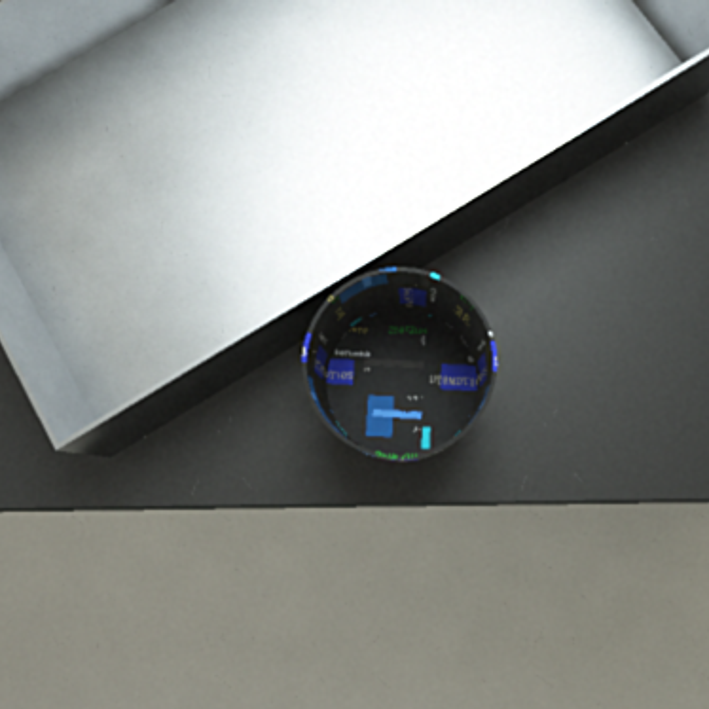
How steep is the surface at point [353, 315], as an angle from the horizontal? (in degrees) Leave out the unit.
86
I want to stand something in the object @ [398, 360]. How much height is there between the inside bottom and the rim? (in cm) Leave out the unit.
5.1
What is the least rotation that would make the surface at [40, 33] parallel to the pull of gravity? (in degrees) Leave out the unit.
0
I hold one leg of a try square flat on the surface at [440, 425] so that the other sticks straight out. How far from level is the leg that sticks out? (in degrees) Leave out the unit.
90
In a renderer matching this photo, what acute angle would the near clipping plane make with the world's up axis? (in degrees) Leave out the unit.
78
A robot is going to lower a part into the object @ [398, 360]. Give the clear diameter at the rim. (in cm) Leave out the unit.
7.2
